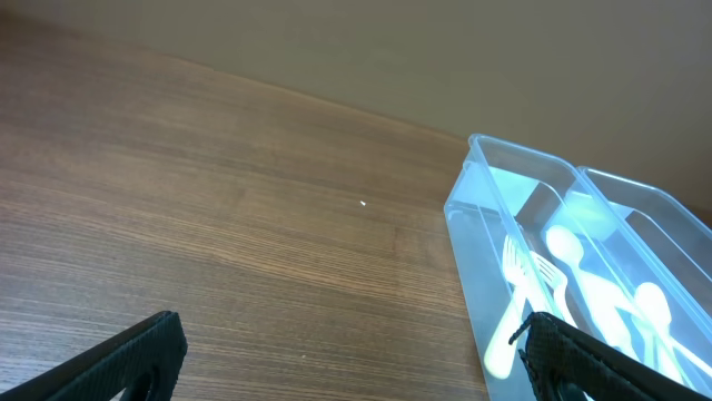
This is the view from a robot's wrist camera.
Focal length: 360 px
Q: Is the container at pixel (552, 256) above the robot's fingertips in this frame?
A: Yes.
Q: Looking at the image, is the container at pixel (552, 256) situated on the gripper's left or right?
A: My answer: right.
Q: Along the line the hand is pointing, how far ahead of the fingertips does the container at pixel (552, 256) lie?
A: Roughly 28.6 cm.
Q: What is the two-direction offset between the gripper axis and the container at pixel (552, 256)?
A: Move the gripper 23.4 cm right and 17.6 cm down.
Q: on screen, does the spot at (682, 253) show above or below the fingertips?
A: In the image, the spot at (682, 253) is above the fingertips.
